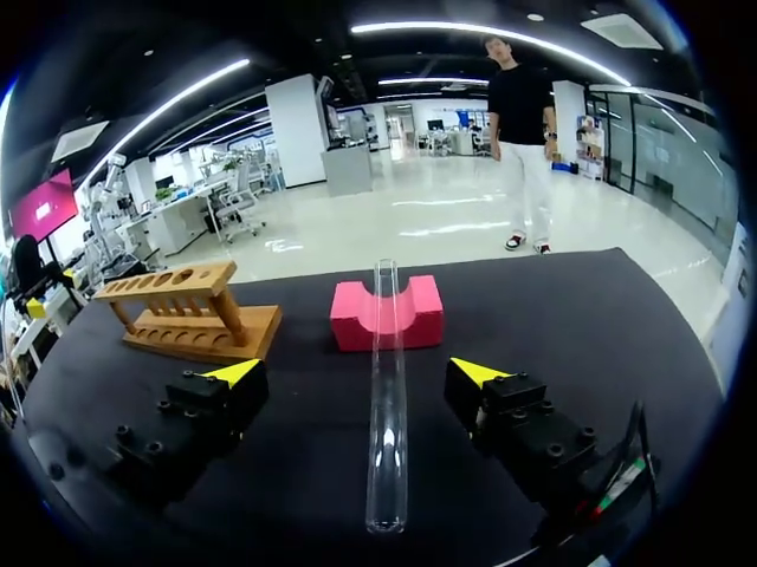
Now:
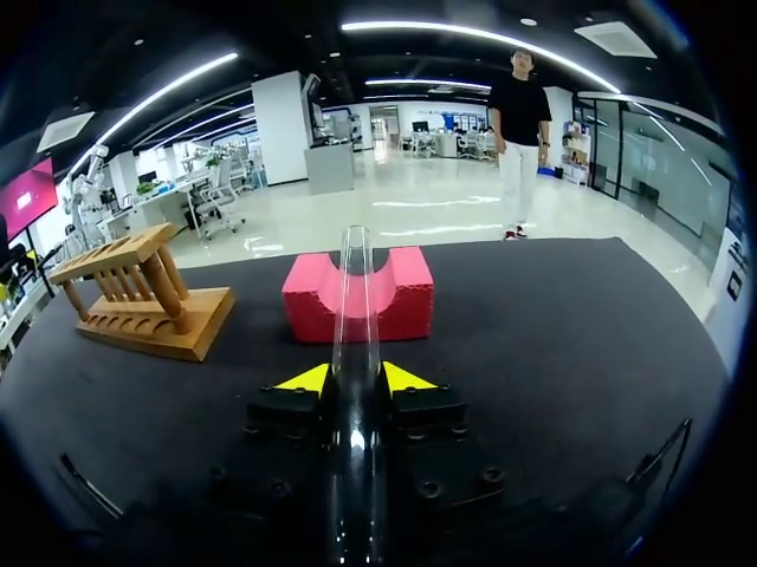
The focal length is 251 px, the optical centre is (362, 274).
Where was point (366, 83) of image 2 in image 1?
[379, 83]
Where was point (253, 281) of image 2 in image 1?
[296, 299]
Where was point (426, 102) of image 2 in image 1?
[440, 99]
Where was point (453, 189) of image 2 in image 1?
[470, 187]
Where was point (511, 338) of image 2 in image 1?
[505, 347]
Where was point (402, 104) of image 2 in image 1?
[416, 102]
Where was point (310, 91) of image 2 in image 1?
[324, 93]
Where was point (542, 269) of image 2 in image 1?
[540, 285]
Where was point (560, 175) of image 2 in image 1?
[575, 170]
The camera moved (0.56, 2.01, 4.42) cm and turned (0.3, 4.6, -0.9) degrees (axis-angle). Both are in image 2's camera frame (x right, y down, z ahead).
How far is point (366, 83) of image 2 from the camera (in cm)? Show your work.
Match in image 1: (379, 83)
Lens distortion: too large to triangulate
Depth by eye ≈ 453.8 cm
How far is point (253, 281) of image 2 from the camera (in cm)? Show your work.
Match in image 1: (296, 299)
Lens distortion: too large to triangulate
Depth by eye ≈ 21.1 cm
